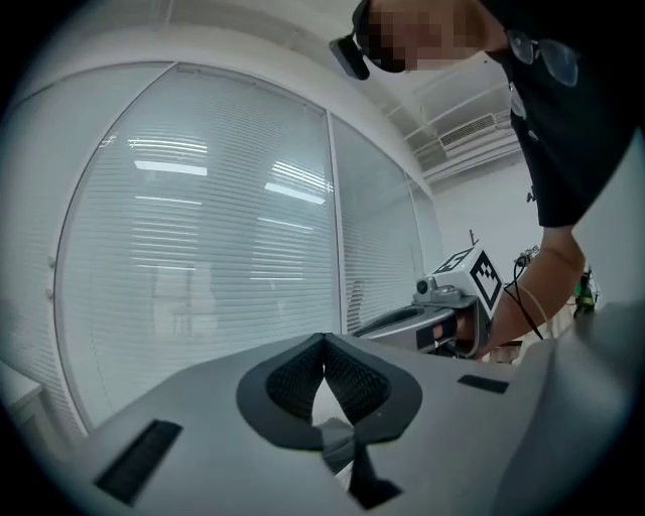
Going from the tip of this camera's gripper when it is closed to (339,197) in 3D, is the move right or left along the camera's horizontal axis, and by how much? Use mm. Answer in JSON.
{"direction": "right", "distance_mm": 73}

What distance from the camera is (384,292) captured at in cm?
83.9

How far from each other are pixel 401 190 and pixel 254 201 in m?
1.293

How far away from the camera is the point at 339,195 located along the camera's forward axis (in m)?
0.727

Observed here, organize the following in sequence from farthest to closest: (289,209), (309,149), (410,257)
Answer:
(410,257)
(309,149)
(289,209)

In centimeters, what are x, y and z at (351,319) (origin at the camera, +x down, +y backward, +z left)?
(27.8, -66.2, -12.9)

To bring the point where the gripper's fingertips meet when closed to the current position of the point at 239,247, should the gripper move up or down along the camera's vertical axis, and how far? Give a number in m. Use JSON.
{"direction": "up", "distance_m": 0.092}

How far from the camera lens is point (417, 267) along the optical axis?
117.1 cm

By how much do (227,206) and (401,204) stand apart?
4.168ft

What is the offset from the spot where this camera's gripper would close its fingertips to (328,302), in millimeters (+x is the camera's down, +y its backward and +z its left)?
(127, -505, -13)

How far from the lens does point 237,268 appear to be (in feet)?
1.457

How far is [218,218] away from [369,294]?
738 millimetres

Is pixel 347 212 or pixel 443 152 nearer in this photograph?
pixel 347 212

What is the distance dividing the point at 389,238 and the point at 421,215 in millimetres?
893

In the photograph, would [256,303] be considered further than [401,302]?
No

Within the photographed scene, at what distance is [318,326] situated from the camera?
577 mm

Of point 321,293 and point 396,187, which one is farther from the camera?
point 396,187

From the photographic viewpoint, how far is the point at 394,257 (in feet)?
3.137

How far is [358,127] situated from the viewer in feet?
3.357

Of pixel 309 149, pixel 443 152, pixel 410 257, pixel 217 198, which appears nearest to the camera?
pixel 217 198

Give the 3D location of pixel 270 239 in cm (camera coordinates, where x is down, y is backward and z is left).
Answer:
(-7.1, -51.9, 18.5)

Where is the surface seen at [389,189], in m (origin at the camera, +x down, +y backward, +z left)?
(-0.552, -1.088, -0.527)

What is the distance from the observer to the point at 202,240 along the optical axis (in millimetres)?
392

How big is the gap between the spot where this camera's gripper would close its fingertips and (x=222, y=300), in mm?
437

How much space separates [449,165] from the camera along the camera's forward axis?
159.1cm

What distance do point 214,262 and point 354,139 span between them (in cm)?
118.8

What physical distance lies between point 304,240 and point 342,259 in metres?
0.191
